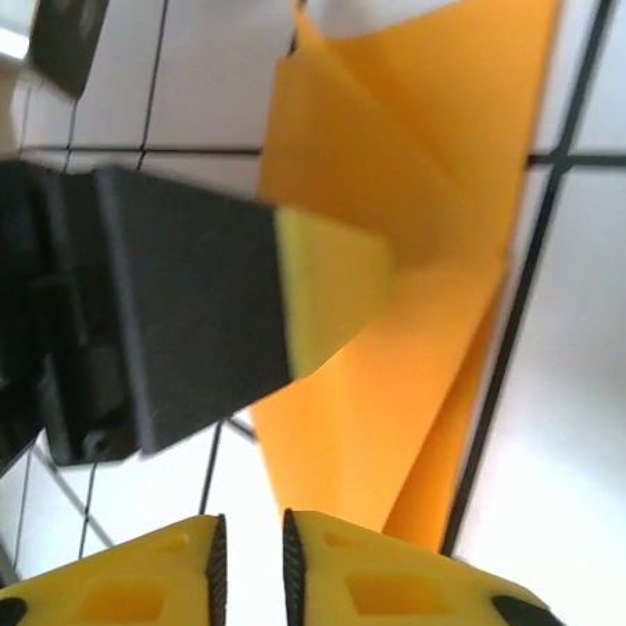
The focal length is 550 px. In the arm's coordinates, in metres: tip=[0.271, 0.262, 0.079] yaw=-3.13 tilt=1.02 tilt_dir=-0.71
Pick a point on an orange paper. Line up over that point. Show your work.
Orange paper: pixel (403, 124)
Where the gripper would land: (469, 496)
Gap right in the image ≈ -0.009 m
Gap up in the image ≈ 0.101 m
Image right, in the arm's axes = (cos(yaw), sin(yaw)) = (cos(-3.13), sin(-3.13)) = (-1.000, -0.012)
Image up, in the arm's axes = (-sin(yaw), cos(yaw)) = (0.012, -1.000)
Move = gap right * image right + gap up * image up = -0.009 * (-1.000, -0.012) + 0.101 * (0.012, -1.000) = (0.010, -0.101) m
New position = tip + move = (0.271, 0.262) + (0.010, -0.101) = (0.281, 0.161) m
Distance to move = sqrt(0.010^2 + (-0.101)^2) = 0.101 m
Lined up to begin with (within 0.02 m)? 0.101 >= 0.02, so no
